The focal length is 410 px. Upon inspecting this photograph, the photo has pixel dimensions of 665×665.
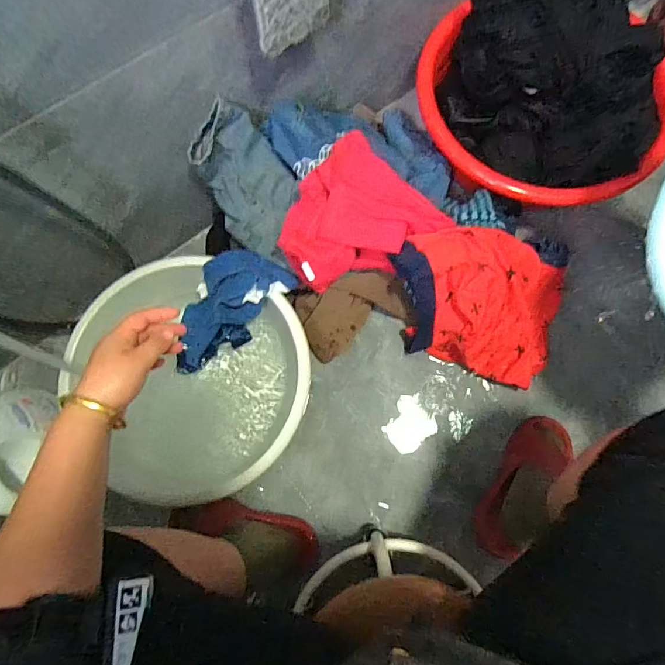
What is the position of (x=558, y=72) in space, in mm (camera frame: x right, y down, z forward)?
(381, -438, 691)

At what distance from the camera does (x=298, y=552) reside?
26.54 inches

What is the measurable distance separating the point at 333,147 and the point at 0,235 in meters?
0.503

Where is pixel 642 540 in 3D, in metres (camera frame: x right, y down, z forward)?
(0.288, 0.193, 0.381)

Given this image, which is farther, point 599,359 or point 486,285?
point 599,359

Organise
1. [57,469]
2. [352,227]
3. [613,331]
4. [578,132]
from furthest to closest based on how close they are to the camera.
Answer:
1. [613,331]
2. [578,132]
3. [352,227]
4. [57,469]

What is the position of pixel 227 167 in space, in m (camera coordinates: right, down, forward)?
(-0.175, -0.275, 0.689)

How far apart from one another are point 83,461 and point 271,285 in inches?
15.11

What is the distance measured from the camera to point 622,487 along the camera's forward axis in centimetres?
40.5

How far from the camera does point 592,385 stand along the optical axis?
0.785 m

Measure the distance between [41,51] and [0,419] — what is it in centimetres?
47.5

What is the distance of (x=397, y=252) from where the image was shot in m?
0.648

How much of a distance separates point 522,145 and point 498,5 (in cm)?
23.2

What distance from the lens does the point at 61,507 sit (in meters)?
0.328

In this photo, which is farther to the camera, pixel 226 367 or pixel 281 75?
pixel 226 367

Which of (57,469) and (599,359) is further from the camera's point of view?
(599,359)

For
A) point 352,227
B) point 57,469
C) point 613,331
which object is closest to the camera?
point 57,469

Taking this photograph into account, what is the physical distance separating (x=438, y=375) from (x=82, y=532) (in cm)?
60.6

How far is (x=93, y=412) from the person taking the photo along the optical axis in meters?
0.363

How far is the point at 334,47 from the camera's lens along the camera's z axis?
2.271 ft

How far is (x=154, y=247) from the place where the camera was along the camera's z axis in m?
0.787

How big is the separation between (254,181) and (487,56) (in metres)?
0.458

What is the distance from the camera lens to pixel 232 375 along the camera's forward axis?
0.777 m
